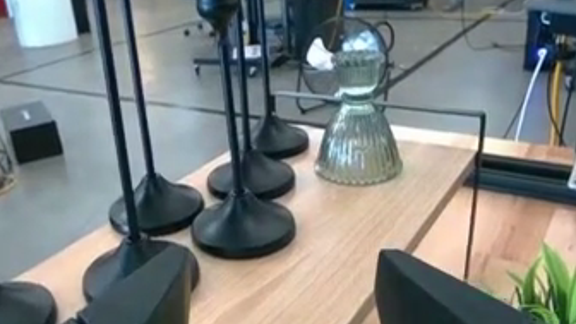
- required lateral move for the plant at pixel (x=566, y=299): right
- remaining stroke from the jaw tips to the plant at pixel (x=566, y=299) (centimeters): 15
